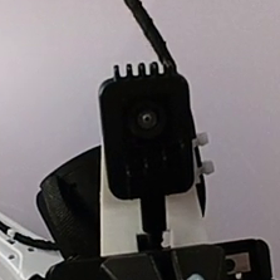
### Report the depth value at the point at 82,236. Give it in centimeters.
The camera is 24.9 centimeters from the point at 82,236.

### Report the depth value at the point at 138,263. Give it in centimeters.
The camera is 15.5 centimeters from the point at 138,263.

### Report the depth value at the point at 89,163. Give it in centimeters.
The camera is 25.1 centimeters from the point at 89,163.

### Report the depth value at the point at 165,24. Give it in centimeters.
The camera is 70.6 centimeters from the point at 165,24.

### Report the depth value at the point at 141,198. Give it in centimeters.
The camera is 17.4 centimeters from the point at 141,198.

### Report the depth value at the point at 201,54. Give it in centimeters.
The camera is 70.5 centimeters from the point at 201,54.

